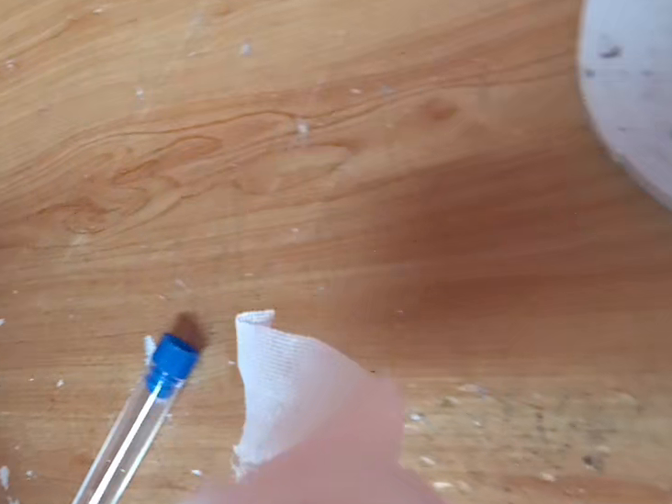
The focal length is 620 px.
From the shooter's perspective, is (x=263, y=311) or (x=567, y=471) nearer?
(x=567, y=471)

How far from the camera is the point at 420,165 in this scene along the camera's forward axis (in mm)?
257

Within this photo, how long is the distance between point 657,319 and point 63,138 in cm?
26.3

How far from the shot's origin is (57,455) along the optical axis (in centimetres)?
27.2

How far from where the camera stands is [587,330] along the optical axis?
9.06 inches

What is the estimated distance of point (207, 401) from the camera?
0.845ft

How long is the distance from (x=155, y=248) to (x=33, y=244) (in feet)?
0.258

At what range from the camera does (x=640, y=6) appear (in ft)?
0.779

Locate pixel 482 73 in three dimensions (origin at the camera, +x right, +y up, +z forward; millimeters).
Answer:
(50, 61, 255)

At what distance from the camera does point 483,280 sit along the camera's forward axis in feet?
0.810

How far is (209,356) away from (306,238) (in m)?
0.062

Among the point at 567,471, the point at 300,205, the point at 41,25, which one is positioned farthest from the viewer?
the point at 41,25

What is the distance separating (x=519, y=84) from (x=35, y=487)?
0.265m

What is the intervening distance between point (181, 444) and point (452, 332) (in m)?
0.118

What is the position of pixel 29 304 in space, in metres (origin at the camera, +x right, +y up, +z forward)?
(-0.158, -0.025, 0.292)

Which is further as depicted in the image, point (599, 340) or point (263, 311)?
point (263, 311)

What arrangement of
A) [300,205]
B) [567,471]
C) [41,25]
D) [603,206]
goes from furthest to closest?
[41,25] → [300,205] → [603,206] → [567,471]

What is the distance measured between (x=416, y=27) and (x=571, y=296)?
0.111 m

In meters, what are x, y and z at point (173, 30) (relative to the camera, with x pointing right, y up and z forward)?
(-0.081, 0.102, 0.298)

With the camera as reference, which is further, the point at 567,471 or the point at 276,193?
the point at 276,193

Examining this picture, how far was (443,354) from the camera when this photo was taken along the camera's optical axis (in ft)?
0.798

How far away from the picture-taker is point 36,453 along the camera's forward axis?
0.275 m

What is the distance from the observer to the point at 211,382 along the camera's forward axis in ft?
0.846
